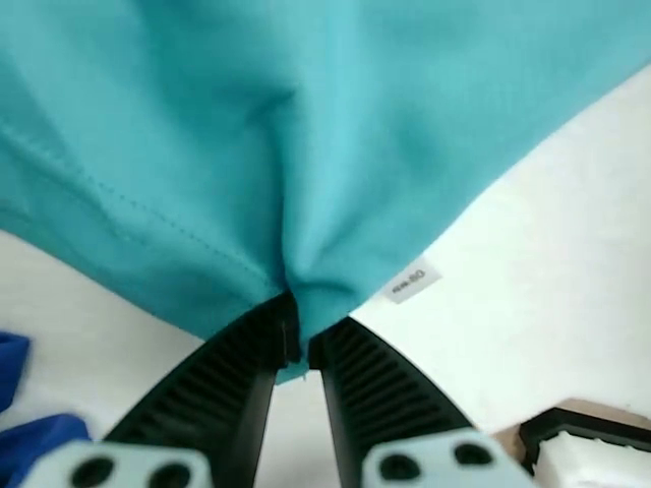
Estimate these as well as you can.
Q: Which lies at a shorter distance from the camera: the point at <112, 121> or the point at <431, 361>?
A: Depth-wise, of the point at <112, 121> and the point at <431, 361>, the nearer is the point at <112, 121>.
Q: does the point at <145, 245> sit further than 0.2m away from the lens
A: nope
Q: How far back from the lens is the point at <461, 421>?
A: Seen from the camera, the point at <461, 421> lies at a depth of 0.086m.
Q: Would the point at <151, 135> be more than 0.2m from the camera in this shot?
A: nope
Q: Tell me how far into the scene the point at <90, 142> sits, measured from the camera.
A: The depth of the point at <90, 142> is 0.097m.
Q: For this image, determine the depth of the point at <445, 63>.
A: Relative to the camera, the point at <445, 63> sits at a depth of 0.095m.
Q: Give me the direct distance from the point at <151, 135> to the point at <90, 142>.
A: The 3D distance between the point at <151, 135> and the point at <90, 142> comes to 0.012m.
